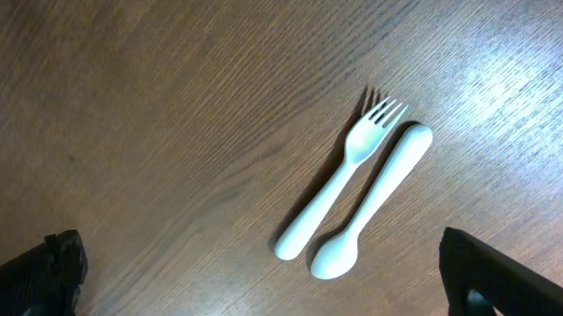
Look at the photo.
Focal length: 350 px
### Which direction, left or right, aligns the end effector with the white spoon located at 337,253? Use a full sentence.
Relative to the end effector, the white spoon located at 337,253 falls on the right.

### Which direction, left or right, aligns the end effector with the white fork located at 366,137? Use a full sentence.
Relative to the end effector, the white fork located at 366,137 falls on the right.

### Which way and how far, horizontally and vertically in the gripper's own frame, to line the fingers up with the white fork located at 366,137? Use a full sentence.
The alignment correction needed for the white fork located at 366,137 in gripper coordinates is 8.1 cm right and 4.5 cm down.

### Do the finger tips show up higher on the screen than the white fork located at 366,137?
No.

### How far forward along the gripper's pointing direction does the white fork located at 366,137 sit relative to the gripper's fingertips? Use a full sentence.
Counting only the direction the gripper points, the white fork located at 366,137 is ahead of the jaw tips by 15.5 cm.

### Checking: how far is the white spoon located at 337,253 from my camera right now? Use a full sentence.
The range from the camera to the white spoon located at 337,253 is 28.9 cm.

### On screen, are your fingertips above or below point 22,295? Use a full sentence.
The fingertips appear above point 22,295 in the photo.

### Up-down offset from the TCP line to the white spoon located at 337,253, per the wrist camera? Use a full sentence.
To bring the jaws onto the white spoon located at 337,253 vertically in the wrist view, the gripper should travel 14.9 cm down.

